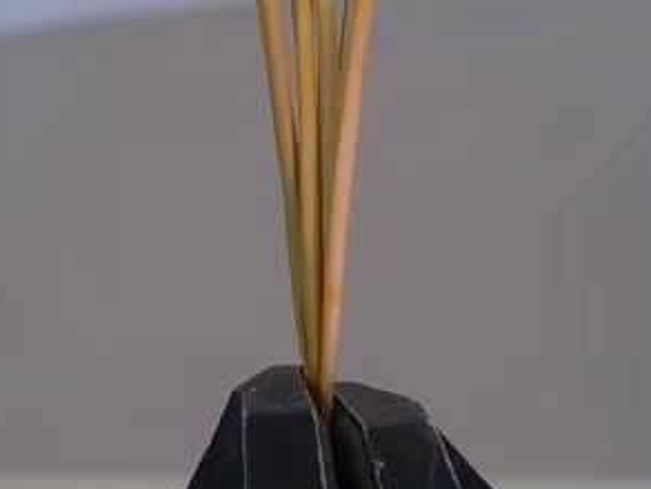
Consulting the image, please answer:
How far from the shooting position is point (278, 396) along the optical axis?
8.3cm

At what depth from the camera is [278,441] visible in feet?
0.247

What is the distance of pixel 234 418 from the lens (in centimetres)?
8.0

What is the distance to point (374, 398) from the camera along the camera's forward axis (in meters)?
0.085

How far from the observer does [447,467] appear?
0.075 metres

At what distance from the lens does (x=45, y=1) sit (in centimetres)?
62.6

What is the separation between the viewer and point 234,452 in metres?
0.075
